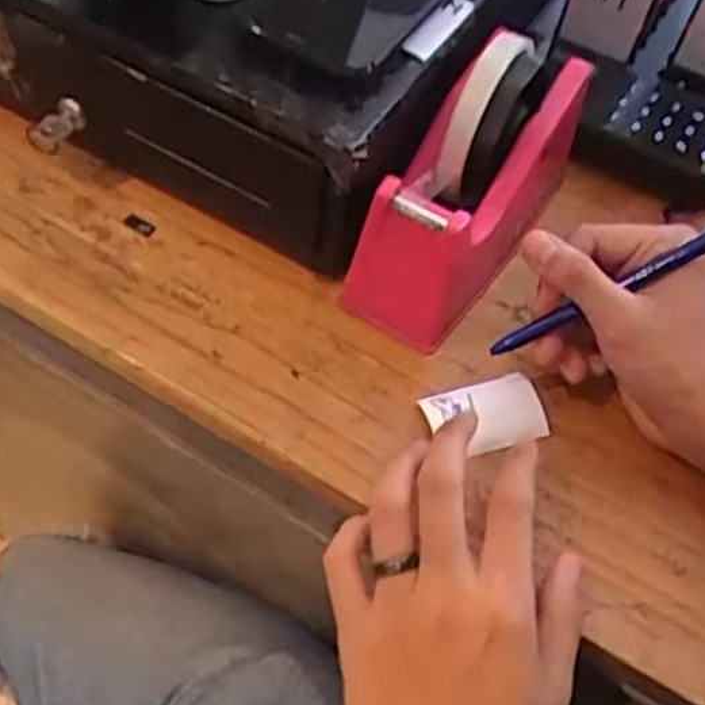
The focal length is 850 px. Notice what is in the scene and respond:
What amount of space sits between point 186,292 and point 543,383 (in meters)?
0.188

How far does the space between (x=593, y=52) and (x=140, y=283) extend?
30.6 cm

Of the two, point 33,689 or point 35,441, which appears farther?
point 35,441

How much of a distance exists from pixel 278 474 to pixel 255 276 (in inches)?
4.27

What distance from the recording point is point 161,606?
0.540 meters

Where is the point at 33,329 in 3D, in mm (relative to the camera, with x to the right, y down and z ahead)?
(-171, -12, 451)

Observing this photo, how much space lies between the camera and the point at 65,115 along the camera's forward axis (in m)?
0.445

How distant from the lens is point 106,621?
0.530 meters

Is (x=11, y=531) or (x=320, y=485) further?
(x=11, y=531)

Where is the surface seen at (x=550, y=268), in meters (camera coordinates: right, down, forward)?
(0.088, -0.037, 0.385)

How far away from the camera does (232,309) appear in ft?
1.434

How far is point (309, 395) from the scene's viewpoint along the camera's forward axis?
16.35 inches

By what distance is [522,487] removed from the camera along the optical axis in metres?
0.353

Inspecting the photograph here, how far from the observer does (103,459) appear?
1.765ft

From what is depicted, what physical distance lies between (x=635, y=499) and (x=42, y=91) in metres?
0.379

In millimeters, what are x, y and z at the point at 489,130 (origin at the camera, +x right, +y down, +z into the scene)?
(65, -105, 411)

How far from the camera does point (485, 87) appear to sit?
0.401 m

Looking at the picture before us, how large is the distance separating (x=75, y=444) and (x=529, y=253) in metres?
0.323

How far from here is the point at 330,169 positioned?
0.383 metres

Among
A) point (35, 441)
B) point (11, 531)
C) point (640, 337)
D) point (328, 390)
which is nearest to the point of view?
point (640, 337)

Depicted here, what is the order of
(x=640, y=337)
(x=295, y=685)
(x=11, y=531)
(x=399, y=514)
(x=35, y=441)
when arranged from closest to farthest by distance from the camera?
(x=399, y=514), (x=640, y=337), (x=295, y=685), (x=35, y=441), (x=11, y=531)

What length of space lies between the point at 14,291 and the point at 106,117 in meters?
0.105
